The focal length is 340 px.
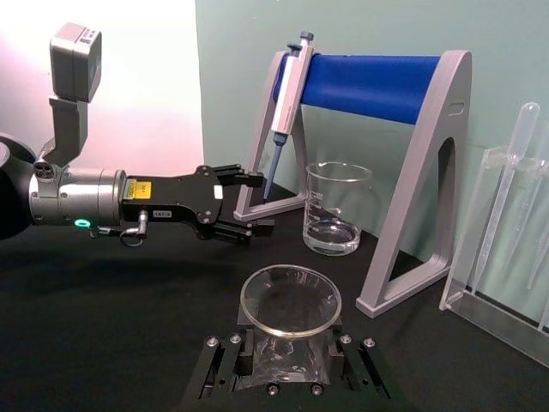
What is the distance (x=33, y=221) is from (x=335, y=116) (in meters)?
0.461

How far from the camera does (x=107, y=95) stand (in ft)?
3.007

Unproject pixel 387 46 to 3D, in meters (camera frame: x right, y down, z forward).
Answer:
(0.161, -0.224, 0.471)

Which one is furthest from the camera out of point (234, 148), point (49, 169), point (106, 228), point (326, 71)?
point (234, 148)

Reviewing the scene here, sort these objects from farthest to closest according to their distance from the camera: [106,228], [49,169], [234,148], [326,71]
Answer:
[234,148] → [326,71] → [106,228] → [49,169]

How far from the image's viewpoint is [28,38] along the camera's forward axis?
2.596 feet

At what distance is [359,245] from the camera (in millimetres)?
523

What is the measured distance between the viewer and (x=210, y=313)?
36.6 cm

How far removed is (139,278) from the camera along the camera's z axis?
0.422m

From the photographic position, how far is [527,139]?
0.305m

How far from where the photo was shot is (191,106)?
1039 millimetres

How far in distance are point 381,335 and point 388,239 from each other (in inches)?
3.91

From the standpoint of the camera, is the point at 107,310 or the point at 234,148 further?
the point at 234,148

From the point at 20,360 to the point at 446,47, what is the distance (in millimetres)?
558

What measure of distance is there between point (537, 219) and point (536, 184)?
38mm

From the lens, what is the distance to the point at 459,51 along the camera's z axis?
310mm

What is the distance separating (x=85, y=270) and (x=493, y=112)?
1.730ft

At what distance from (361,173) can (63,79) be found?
1.274 ft

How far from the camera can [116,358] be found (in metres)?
0.307

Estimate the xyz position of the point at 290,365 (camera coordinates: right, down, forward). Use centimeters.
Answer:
(0.8, 7.1, 15.0)

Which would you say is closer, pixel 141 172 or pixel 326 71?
pixel 326 71

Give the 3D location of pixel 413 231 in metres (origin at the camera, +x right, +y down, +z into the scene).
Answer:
(0.207, 0.037, 0.496)

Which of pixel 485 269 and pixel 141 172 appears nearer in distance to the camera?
pixel 485 269
